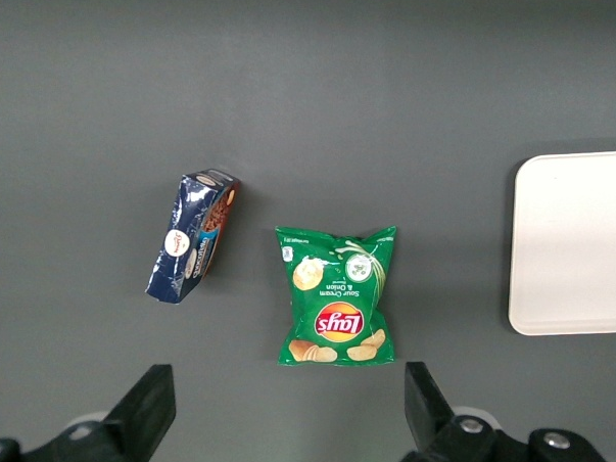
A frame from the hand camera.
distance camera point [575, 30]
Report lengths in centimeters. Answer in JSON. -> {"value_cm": 50.2}
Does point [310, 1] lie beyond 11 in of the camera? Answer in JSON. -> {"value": true}
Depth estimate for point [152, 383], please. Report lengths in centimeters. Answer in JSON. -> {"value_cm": 12.4}
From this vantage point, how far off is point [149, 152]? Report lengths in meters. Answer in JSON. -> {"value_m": 0.545}
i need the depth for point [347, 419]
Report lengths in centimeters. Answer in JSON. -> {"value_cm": 61.7}
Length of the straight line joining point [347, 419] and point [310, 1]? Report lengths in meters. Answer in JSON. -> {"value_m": 0.602}
